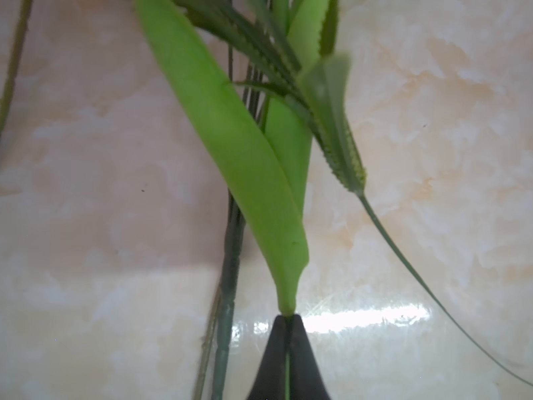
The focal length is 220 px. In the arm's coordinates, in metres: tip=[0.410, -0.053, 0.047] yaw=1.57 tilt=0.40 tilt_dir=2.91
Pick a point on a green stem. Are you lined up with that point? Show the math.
Green stem: pixel (515, 375)
Where the gripper would land: (277, 286)
Offset right in the picture ≈ 0.167 m
Offset up in the picture ≈ -0.069 m
Picture right, in the arm's axes = (cos(yaw), sin(yaw)) = (cos(1.57), sin(1.57)) = (0.001, 1.000)
Picture up, in the arm's axes = (-sin(yaw), cos(yaw)) = (-1.000, 0.001)
Move = offset right × picture right + offset up × picture up = 0.167 × (0.001, 1.000) + (-0.069) × (-1.000, 0.001) = (0.069, 0.167) m
Target = tip + move = (0.410, -0.053) + (0.069, 0.167) = (0.479, 0.114) m
Length of the move = √(0.069² + 0.167²) = 0.181 m
Lined up (within 0.02 m)? 0.181 ≥ 0.02, so no
